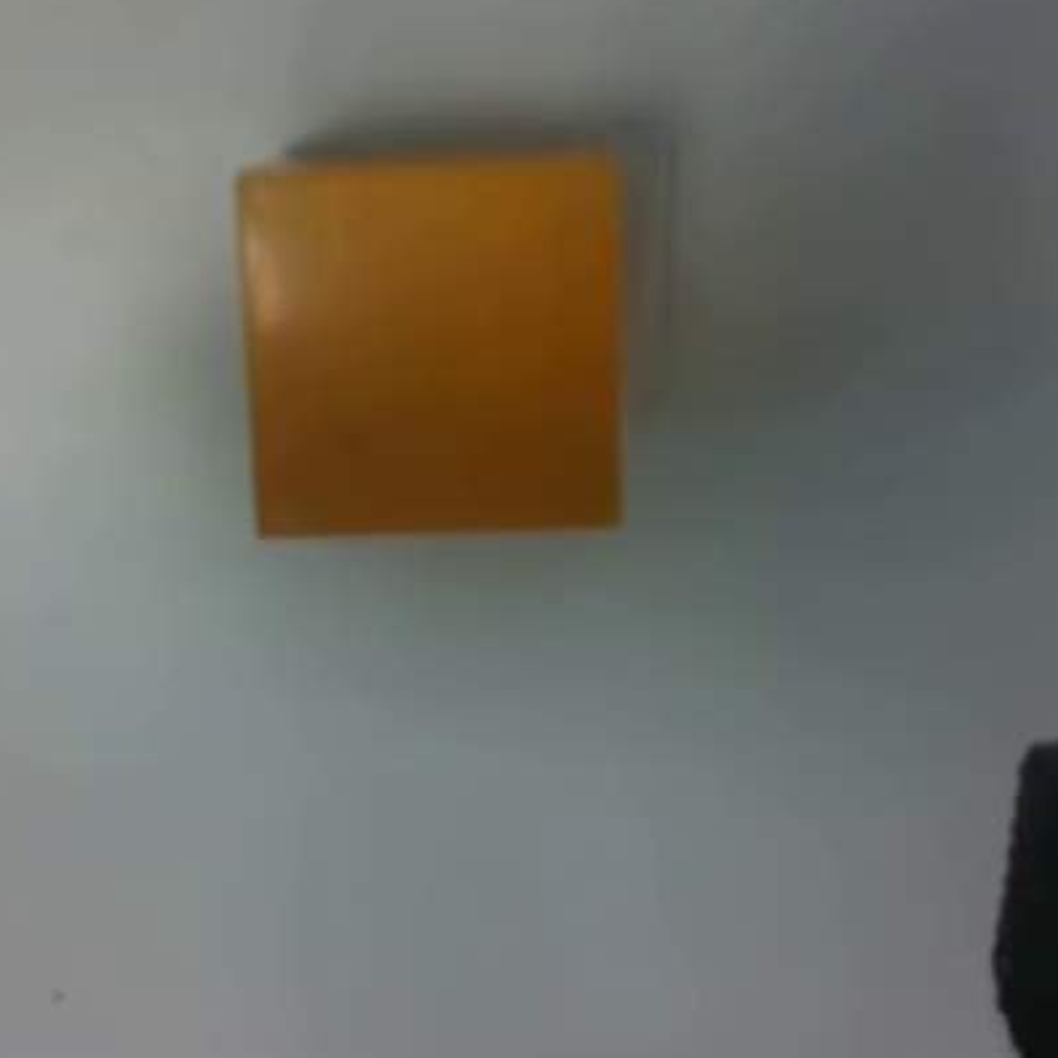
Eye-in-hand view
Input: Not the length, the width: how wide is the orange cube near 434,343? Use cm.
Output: 4.0 centimeters.
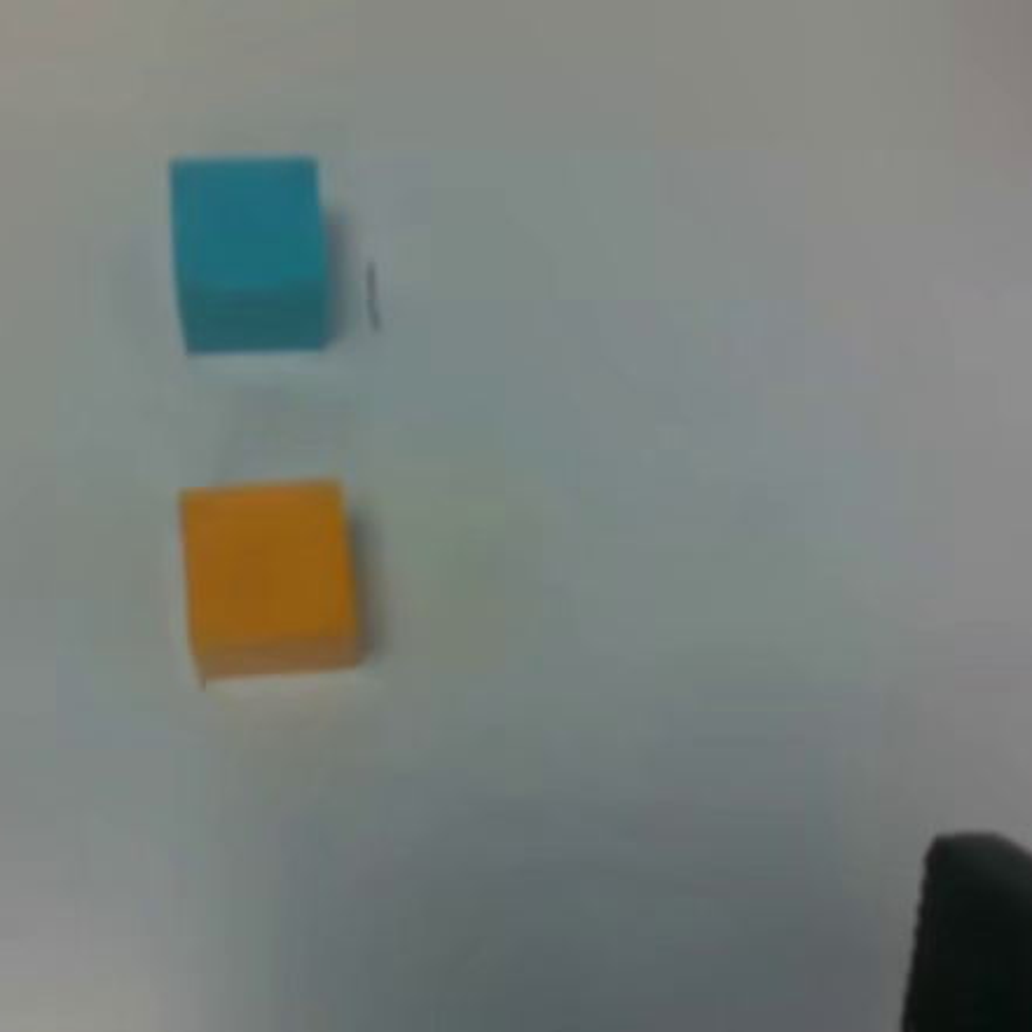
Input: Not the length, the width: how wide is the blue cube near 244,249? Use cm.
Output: 4.0 centimeters.
